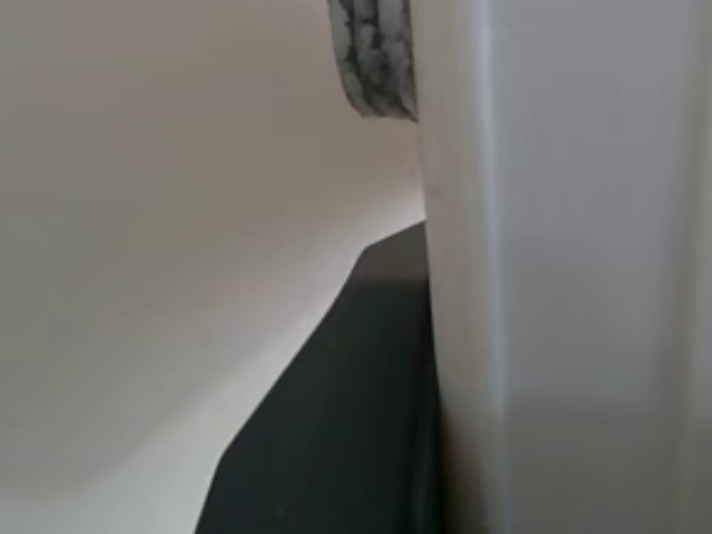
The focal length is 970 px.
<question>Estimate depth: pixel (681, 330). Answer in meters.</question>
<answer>0.056 meters</answer>
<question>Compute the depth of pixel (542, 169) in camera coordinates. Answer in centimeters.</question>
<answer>5.5 centimeters</answer>
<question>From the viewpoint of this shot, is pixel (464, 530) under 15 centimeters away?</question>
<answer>yes</answer>
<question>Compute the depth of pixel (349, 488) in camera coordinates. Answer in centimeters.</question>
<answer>5.8 centimeters</answer>
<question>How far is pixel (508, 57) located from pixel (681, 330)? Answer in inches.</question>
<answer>0.8 inches</answer>
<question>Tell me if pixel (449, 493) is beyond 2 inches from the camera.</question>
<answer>yes</answer>
